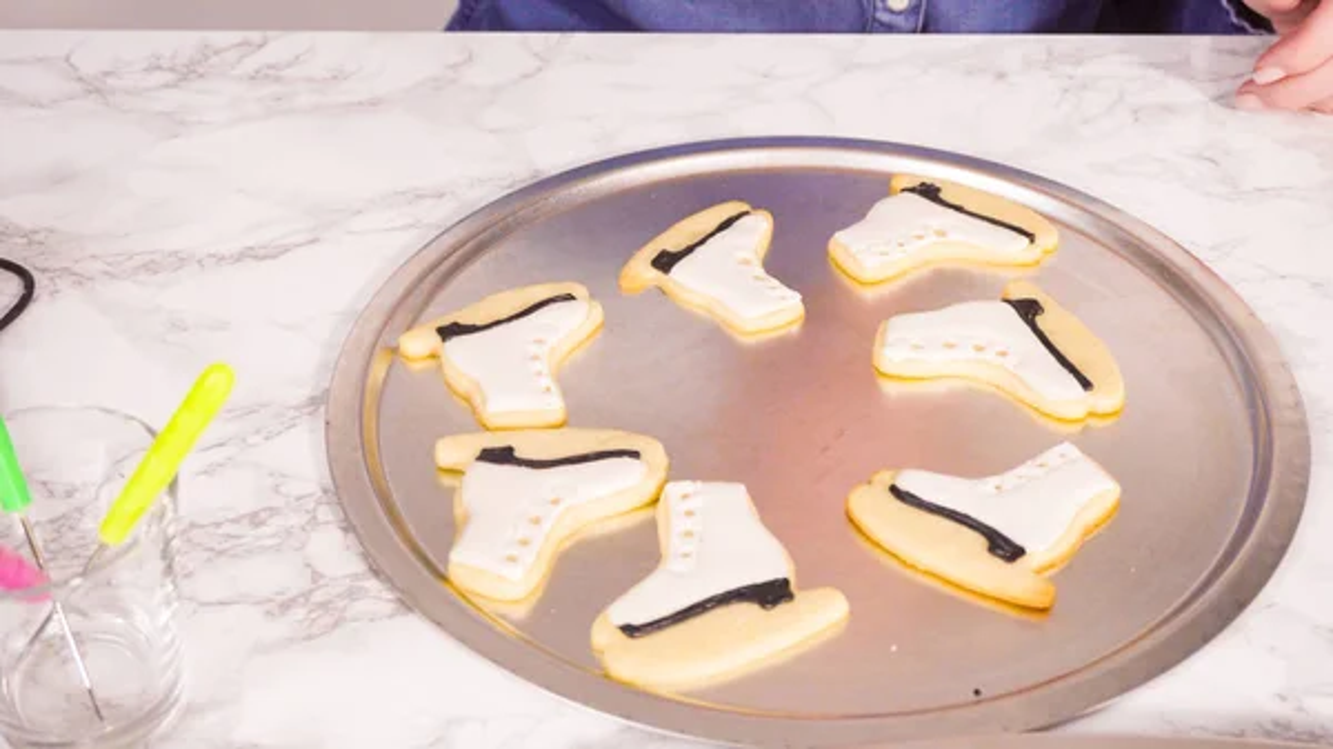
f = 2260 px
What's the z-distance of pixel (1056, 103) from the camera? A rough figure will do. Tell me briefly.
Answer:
Maybe 104 centimeters.
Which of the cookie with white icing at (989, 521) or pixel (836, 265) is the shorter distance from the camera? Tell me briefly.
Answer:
That would be the cookie with white icing at (989, 521).
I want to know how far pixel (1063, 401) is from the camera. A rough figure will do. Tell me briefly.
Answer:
It's roughly 85 centimeters from the lens.
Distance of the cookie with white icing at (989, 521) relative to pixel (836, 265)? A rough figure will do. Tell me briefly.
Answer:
My estimate is 17 centimeters.
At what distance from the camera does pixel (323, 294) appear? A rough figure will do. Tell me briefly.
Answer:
Roughly 92 centimeters.
